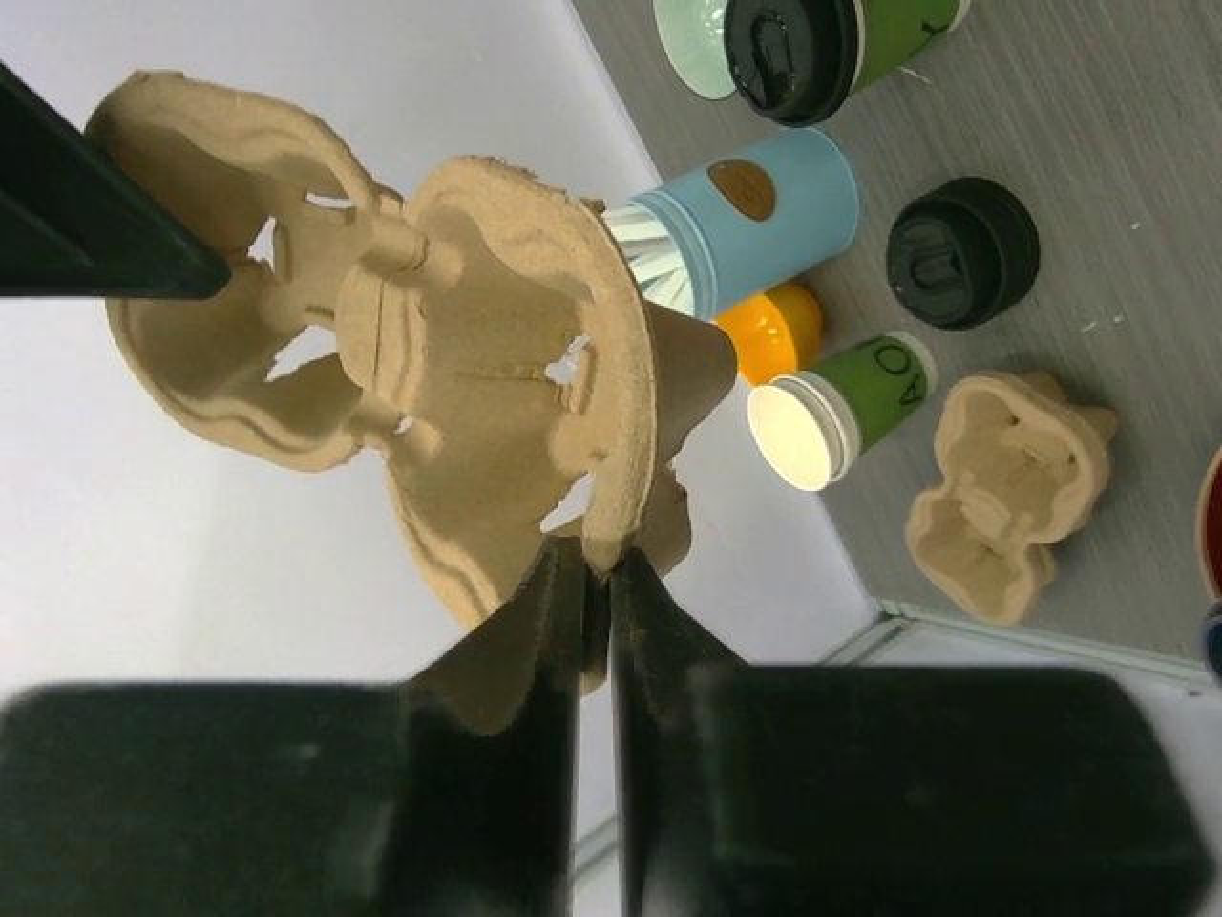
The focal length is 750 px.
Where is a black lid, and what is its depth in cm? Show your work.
Location: (965, 239)
Edge pixels: (932, 194), (993, 315)
Span in the image = sqrt((993 - 932)^2 + (315 - 194)^2) = 136 px
Physical span ≈ 8.3 cm
Depth = focal length * physical span / span in the image = 750 * 8.3 / 136 = 45.8 cm
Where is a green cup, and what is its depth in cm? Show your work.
Location: (821, 415)
Edge pixels: (763, 452), (933, 366)
Span in the image = sqrt((933 - 763)^2 + (452 - 366)^2) = 191 px
Physical span ≈ 14.2 cm
Depth = focal length * physical span / span in the image = 750 * 14.2 / 191 = 55.8 cm
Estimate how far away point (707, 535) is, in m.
0.807
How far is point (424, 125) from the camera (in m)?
0.727
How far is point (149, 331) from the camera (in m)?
0.233
